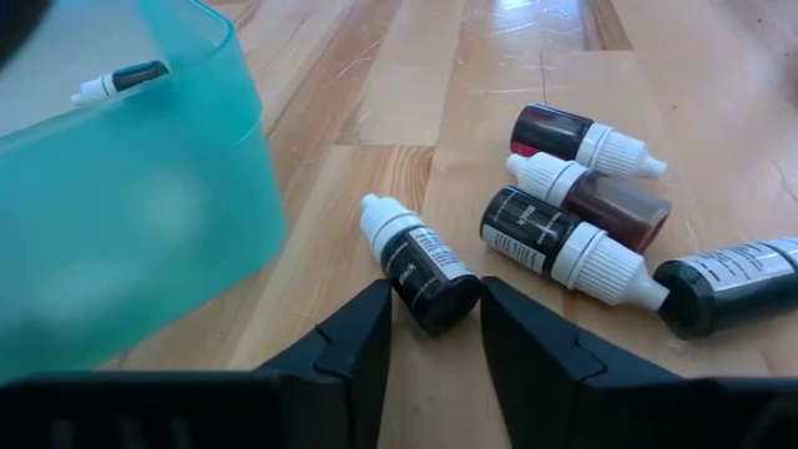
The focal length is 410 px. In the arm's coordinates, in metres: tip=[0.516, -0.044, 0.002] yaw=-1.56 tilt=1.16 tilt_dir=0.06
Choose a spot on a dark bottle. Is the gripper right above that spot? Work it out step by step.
Dark bottle: pixel (437, 284)
Spot straight below the gripper: (439, 298)
Offset right in the picture ≈ 0.000 m
Offset up in the picture ≈ -0.006 m (measured in the arm's xy plane; from this camera angle, the point appears above the landing spot)
Picture right, in the arm's axes = (cos(yaw), sin(yaw)) = (cos(-1.56), sin(-1.56)) = (0.011, -1.000)
Picture up, in the arm's axes = (-sin(yaw), cos(yaw)) = (1.000, 0.011)
Move = offset right × picture right + offset up × picture up = 0.000 × (0.011, -1.000) + (-0.006) × (1.000, 0.011) = (-0.006, 0.000) m
New position = tip + move = (0.516, -0.044) + (-0.006, 0.000) = (0.510, -0.044) m
Distance to move = √((-0.006)² + 0.000²) = 0.006 m
Lined up (within 0.02 m)? 0.006 < 0.02, so yes
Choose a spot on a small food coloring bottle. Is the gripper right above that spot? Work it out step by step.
Small food coloring bottle: pixel (552, 131)
Spot straight below the gripper: (439, 298)
Offset right in the picture ≈ 0.043 m
Offset up in the picture ≈ 0.054 m
Picture right, in the arm's axes = (cos(yaw), sin(yaw)) = (cos(-1.56), sin(-1.56)) = (0.011, -1.000)
Picture up, in the arm's axes = (-sin(yaw), cos(yaw)) = (1.000, 0.011)
Move = offset right × picture right + offset up × picture up = 0.043 × (0.011, -1.000) + 0.054 × (1.000, 0.011) = (0.054, -0.042) m
New position = tip + move = (0.516, -0.044) + (0.054, -0.042) = (0.570, -0.086) m
Distance to move = √(0.054² + (-0.042)²) = 0.068 m
Lined up (within 0.02 m)? 0.068 ≥ 0.02, so no
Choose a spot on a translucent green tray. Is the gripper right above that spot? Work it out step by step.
Translucent green tray: pixel (142, 218)
Spot straight below the gripper: (439, 298)
Offset right in the picture ≈ -0.069 m
Offset up in the picture ≈ 0.006 m
Picture right, in the arm's axes = (cos(yaw), sin(yaw)) = (cos(-1.56), sin(-1.56)) = (0.011, -1.000)
Picture up, in the arm's axes = (-sin(yaw), cos(yaw)) = (1.000, 0.011)
Move = offset right × picture right + offset up × picture up = -0.069 × (0.011, -1.000) + 0.006 × (1.000, 0.011) = (0.005, 0.069) m
New position = tip + move = (0.516, -0.044) + (0.005, 0.069) = (0.521, 0.025) m
Distance to move = √(0.005² + 0.069²) = 0.069 m
Lined up (within 0.02 m)? 0.069 ≥ 0.02, so no
